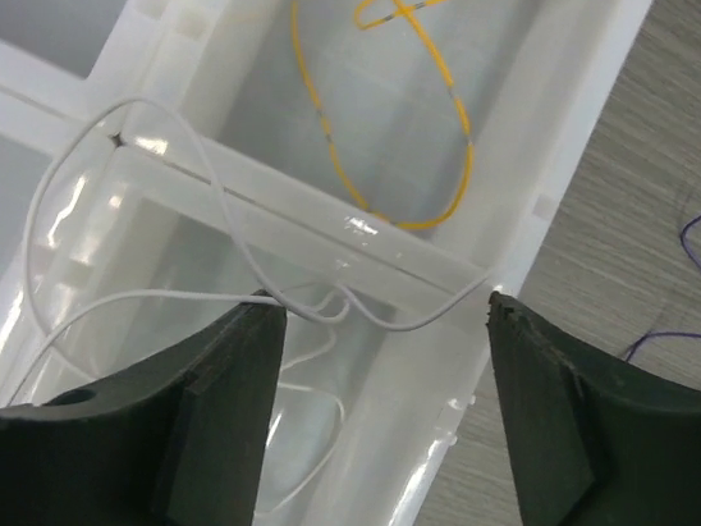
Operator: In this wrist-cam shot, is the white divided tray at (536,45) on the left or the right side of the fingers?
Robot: right
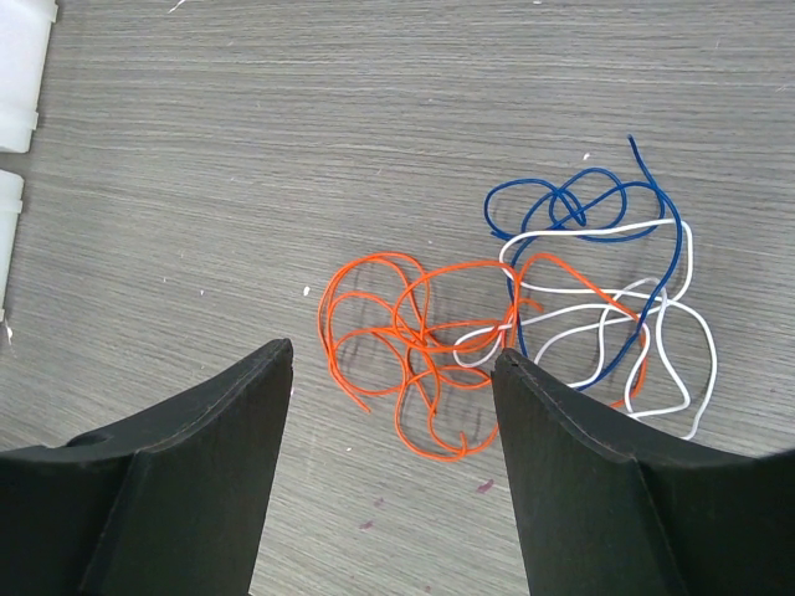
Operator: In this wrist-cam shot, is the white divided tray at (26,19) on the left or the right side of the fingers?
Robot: left
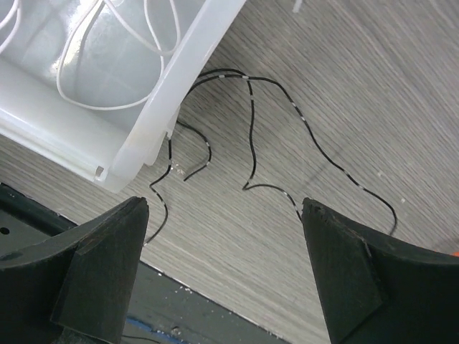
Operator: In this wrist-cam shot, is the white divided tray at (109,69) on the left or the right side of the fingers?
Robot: left
